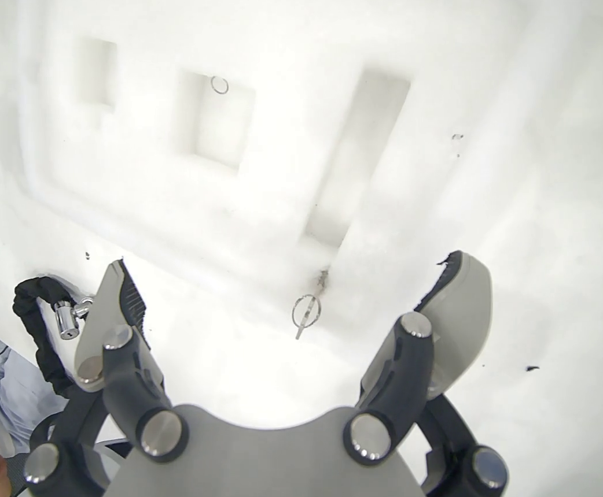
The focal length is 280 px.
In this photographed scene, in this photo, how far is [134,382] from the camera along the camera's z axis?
6.8 centimetres

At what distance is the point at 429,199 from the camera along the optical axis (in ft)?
0.45

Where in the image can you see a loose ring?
(220, 83)

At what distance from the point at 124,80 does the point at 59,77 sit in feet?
0.19

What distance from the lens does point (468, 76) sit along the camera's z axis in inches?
4.55

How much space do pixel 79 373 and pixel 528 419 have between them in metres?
0.28

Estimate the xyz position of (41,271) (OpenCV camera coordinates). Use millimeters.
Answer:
(-330, 30, 311)

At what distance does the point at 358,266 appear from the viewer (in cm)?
15.9

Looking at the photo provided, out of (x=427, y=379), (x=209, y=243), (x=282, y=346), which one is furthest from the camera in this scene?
(x=282, y=346)

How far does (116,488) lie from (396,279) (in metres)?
0.14

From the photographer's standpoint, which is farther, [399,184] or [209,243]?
[209,243]

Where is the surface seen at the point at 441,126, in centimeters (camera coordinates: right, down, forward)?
(6.1, -5.4, 12.5)

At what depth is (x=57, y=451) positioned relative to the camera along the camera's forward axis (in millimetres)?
61

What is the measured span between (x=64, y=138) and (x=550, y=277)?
0.33 metres

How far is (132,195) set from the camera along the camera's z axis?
18.1 centimetres

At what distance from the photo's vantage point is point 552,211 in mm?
152

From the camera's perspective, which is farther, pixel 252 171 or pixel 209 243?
pixel 209 243

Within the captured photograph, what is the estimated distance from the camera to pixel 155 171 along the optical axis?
0.17 meters
